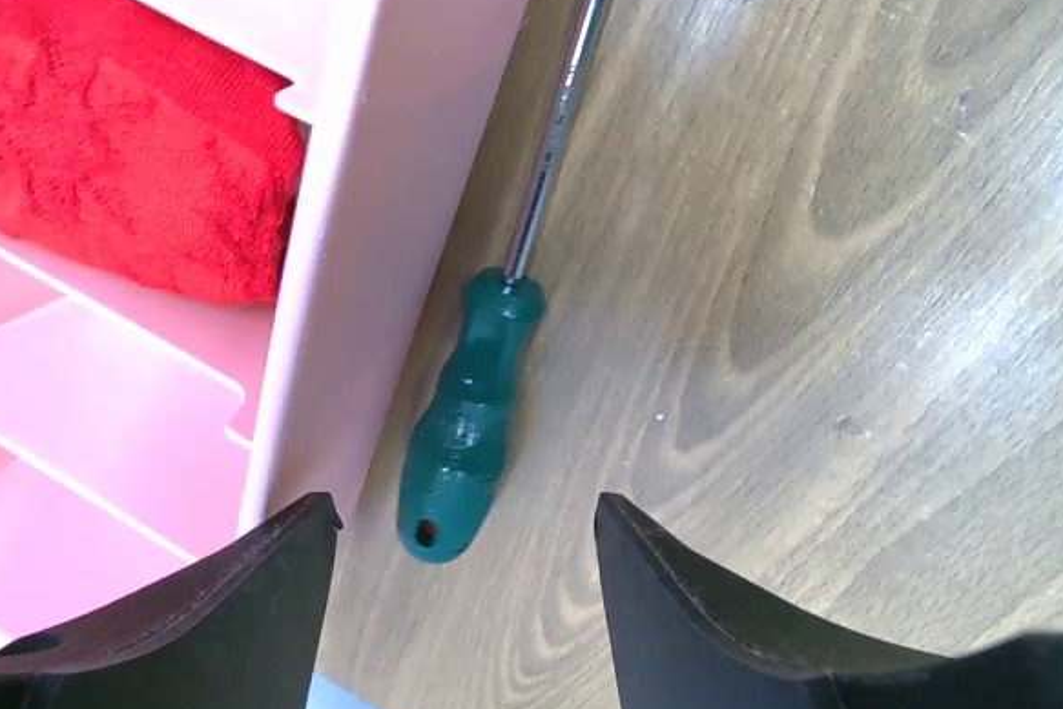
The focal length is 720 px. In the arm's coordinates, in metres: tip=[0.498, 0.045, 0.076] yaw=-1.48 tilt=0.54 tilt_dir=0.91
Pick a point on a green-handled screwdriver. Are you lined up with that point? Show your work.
Green-handled screwdriver: at (467, 420)
Spot straight below the gripper: (548, 396)
Offset right in the picture ≈ -0.014 m
Offset up in the picture ≈ 0.001 m
Picture right, in the arm's axes = (cos(yaw), sin(yaw)) = (cos(-1.48), sin(-1.48)) = (0.091, -0.996)
Picture up, in the arm's axes = (-sin(yaw), cos(yaw)) = (0.996, 0.091)
Move = offset right * picture right + offset up * picture up = -0.014 * (0.091, -0.996) + 0.001 * (0.996, 0.091) = (0.000, 0.014) m
Goal = tip + move = (0.498, 0.045) + (0.000, 0.014) = (0.498, 0.059) m
Distance to move = sqrt(0.000^2 + 0.014^2) = 0.014 m
Lined up (within 0.02 m)? 0.014 < 0.02, so yes
